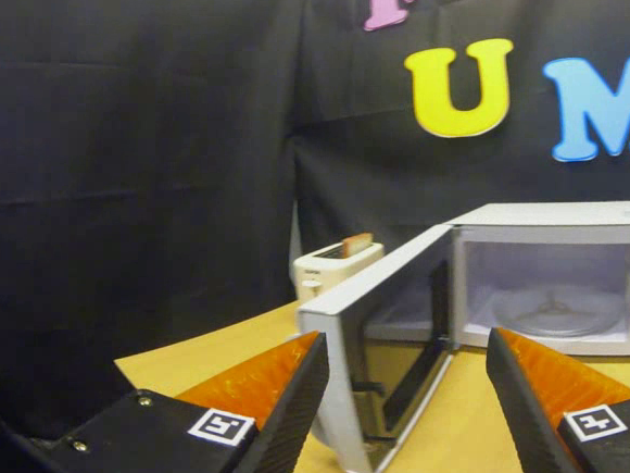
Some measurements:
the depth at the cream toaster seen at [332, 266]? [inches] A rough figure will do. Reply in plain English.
The distance between the lens and the cream toaster seen at [332, 266] is 26 inches.
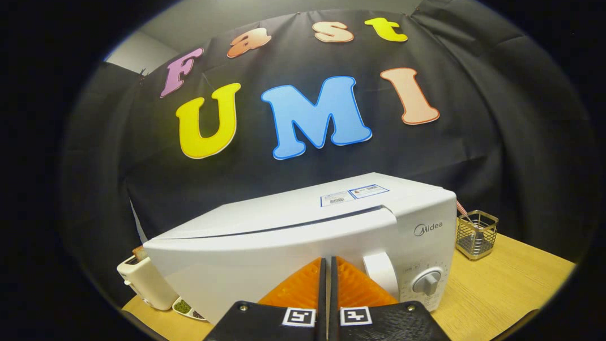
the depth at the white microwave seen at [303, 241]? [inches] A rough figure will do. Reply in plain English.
The distance between the lens and the white microwave seen at [303, 241] is 5 inches.
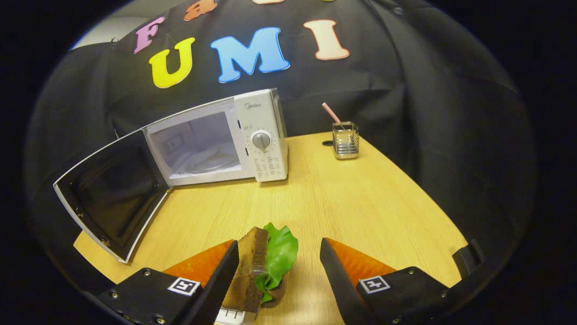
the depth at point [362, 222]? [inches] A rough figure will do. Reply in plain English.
The distance between the lens and point [362, 222] is 11 inches.
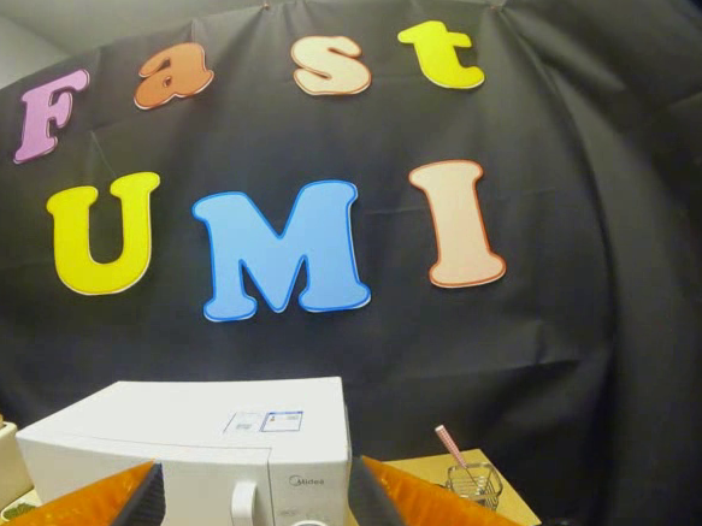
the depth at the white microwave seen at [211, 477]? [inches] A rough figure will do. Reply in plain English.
The distance between the lens and the white microwave seen at [211, 477] is 12 inches.
